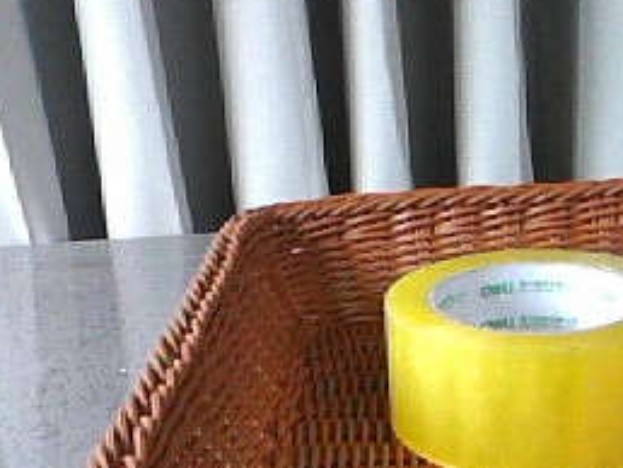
### please estimate depth for pixel (119, 88)
Around 30.3 inches.

### Find the depth of pixel (568, 264).
Around 17.9 inches.

### Find the depth of pixel (382, 220).
Around 22.0 inches.

### Pixel (158, 34) is less than 70 inches from camera, true? (yes/no)
Yes.

### Camera distance of pixel (612, 136)?
Around 30.4 inches.

### Who's farther from the camera here, pixel (148, 430) or pixel (440, 242)?
Pixel (440, 242).

